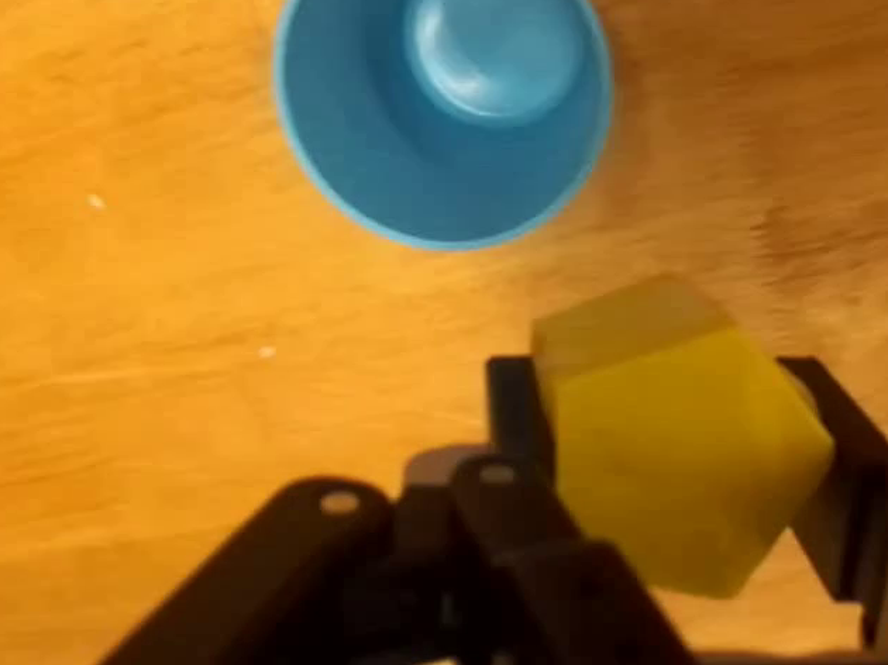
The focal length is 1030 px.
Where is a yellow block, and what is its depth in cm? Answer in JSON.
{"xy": [675, 460], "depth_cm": 14.3}
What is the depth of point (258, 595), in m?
0.101
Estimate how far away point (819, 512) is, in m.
0.148
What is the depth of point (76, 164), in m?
0.364
